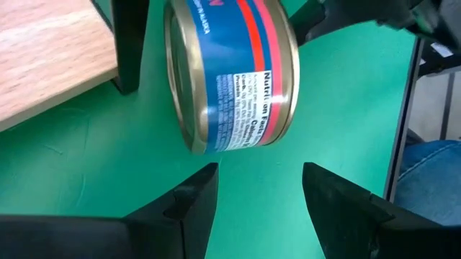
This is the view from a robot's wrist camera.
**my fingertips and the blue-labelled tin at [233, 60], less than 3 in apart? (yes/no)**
yes

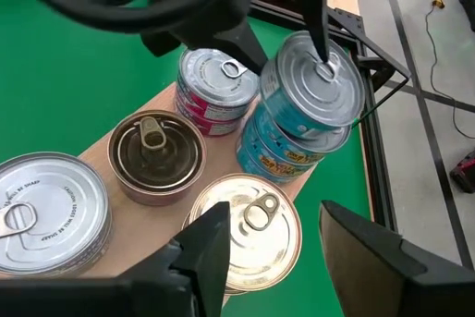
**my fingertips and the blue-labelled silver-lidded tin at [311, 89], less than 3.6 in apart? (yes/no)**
no

